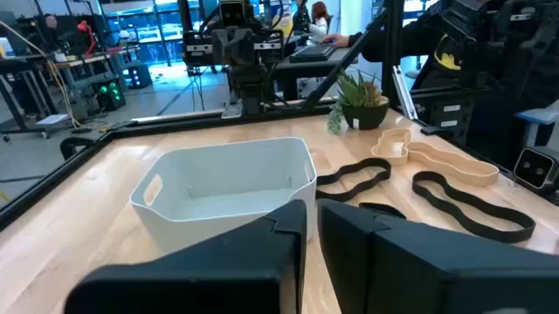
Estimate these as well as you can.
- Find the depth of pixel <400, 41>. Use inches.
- 26.9 inches
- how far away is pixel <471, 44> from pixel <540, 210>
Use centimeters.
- 55.2 centimeters
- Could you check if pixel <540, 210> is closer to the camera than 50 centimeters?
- yes
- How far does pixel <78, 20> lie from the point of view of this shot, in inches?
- 144.9 inches
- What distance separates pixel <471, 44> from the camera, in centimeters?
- 71.3 centimeters
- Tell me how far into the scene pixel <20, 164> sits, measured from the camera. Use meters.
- 2.828 meters
